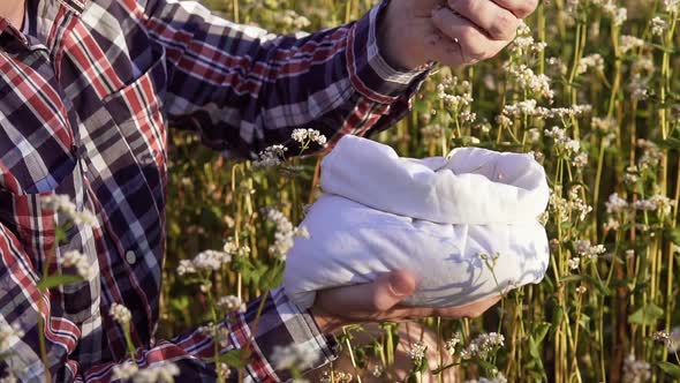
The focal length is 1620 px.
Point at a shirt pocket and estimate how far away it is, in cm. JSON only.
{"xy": [143, 113], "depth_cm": 167.5}
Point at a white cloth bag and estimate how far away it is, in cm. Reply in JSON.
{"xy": [422, 224], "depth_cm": 132.6}
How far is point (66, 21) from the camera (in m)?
1.60
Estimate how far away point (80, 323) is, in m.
1.53
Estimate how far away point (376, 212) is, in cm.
133.7
